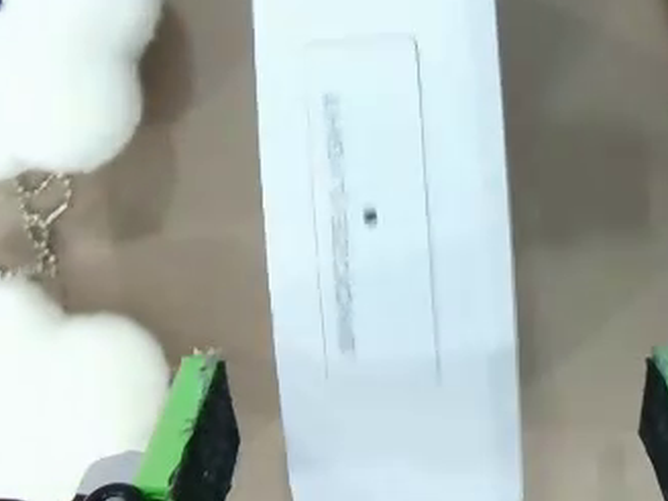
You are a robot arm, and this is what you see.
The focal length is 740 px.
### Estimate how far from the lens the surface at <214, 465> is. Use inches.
Estimated at 5.1 inches.

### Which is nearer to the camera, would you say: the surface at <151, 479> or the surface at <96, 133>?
Going with the surface at <151, 479>.

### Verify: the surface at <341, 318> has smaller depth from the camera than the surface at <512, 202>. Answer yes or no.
yes

